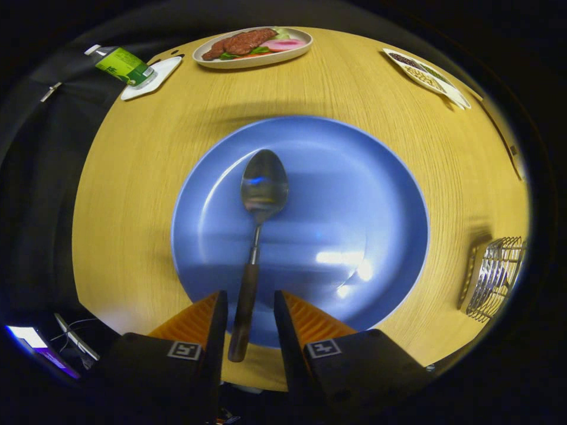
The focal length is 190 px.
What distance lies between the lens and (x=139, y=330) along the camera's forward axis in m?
0.159

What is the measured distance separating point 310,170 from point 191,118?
16.3 cm

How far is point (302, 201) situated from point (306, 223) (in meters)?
0.020

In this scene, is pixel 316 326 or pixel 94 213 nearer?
pixel 316 326

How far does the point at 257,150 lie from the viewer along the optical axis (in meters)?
0.156

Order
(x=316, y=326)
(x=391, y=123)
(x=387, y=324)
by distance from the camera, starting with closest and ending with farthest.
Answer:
1. (x=316, y=326)
2. (x=387, y=324)
3. (x=391, y=123)

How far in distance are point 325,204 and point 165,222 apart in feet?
0.518

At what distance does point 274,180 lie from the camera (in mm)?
138

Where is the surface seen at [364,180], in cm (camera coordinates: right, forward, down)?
(6.8, 15.0, -3.1)

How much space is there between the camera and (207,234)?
0.152 meters

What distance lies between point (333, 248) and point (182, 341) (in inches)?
4.94

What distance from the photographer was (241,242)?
0.152m

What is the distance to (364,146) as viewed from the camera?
0.141 metres

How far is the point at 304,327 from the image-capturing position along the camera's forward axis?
0.281ft

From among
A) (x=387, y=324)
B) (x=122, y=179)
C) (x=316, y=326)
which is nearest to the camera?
(x=316, y=326)

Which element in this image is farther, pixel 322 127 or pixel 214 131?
pixel 214 131

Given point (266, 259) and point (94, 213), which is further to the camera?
point (94, 213)

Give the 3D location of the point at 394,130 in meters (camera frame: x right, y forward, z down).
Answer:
(0.121, 0.161, -0.097)

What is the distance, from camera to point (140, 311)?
0.161 metres

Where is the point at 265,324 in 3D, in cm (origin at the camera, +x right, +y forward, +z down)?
(-1.1, 13.5, 10.7)

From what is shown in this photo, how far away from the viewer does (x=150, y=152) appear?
19.1 centimetres

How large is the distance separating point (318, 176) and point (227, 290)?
133 mm

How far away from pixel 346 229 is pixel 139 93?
0.421m
